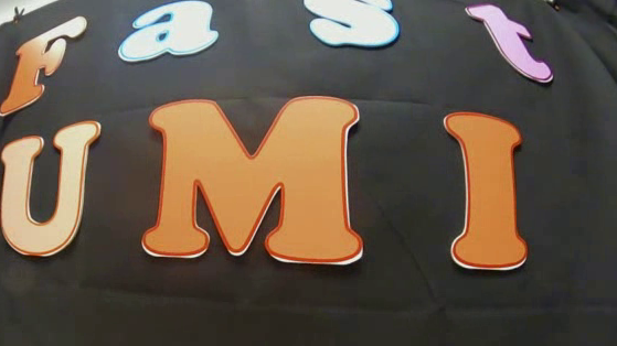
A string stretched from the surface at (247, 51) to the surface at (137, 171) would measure 34 cm.
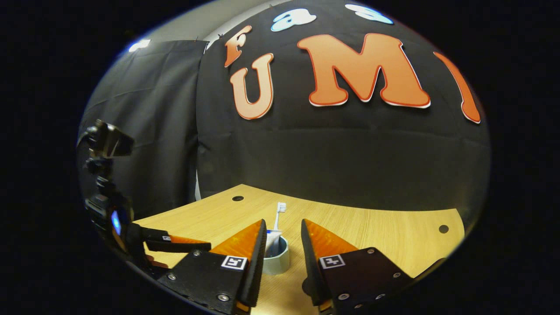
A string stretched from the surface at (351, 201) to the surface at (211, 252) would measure 46 cm.
